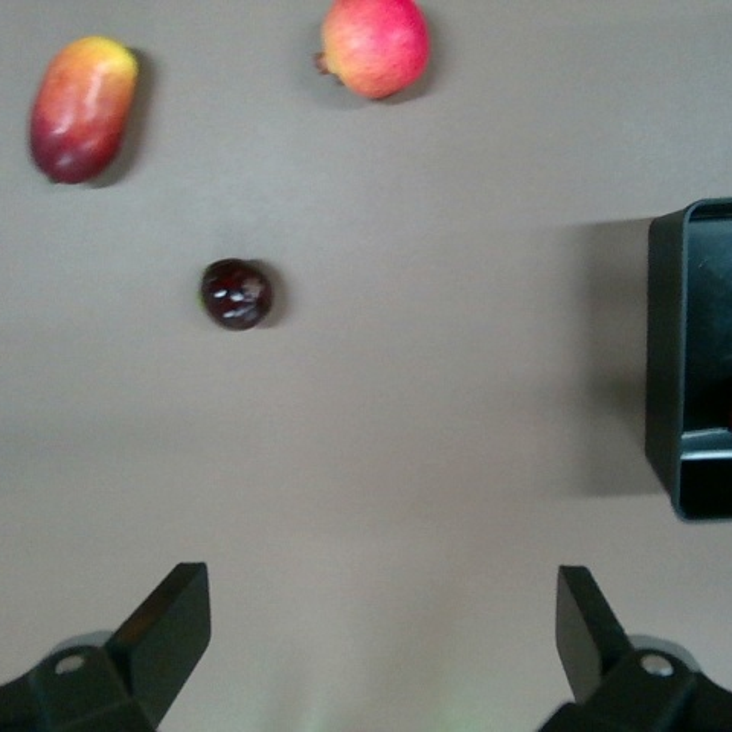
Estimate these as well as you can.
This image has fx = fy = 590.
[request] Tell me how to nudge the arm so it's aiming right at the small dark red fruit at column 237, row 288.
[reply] left by 140 mm, then up by 102 mm
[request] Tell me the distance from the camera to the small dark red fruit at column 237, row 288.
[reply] 484 mm
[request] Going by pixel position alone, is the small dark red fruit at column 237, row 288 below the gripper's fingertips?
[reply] no
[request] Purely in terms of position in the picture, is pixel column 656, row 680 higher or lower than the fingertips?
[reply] lower
